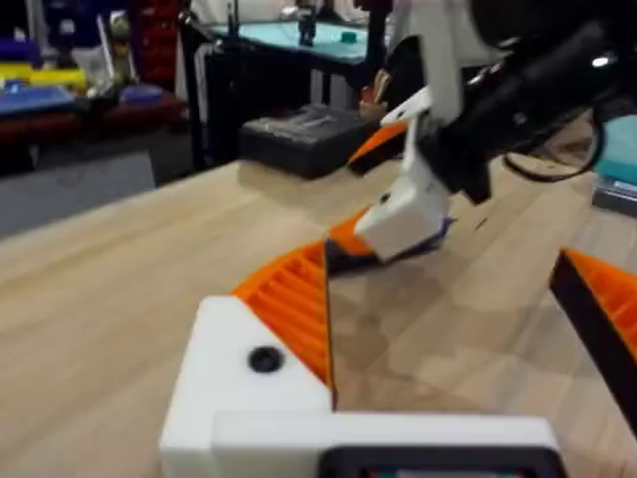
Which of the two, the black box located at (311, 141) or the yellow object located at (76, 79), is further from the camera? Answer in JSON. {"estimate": "yellow object"}
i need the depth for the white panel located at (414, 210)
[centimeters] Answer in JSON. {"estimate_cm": 33.7}
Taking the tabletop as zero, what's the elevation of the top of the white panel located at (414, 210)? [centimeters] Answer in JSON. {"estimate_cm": 18.4}
